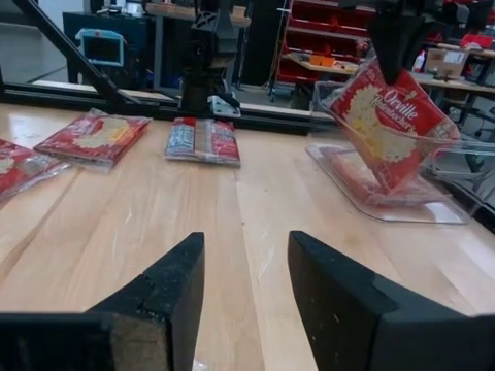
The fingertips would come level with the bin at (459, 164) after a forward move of 25.0 centimetres.
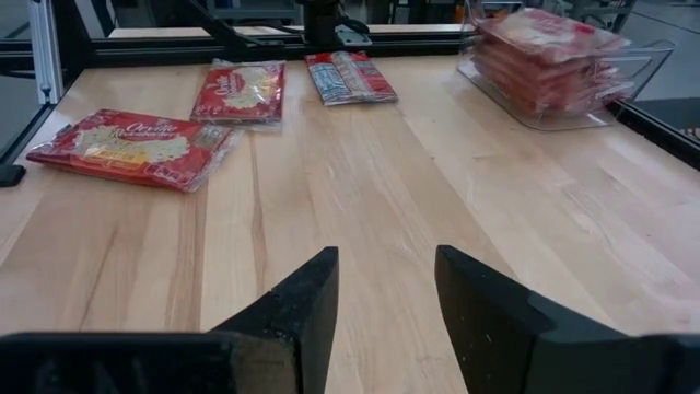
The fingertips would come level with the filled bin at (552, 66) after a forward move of 34.7 centimetres.
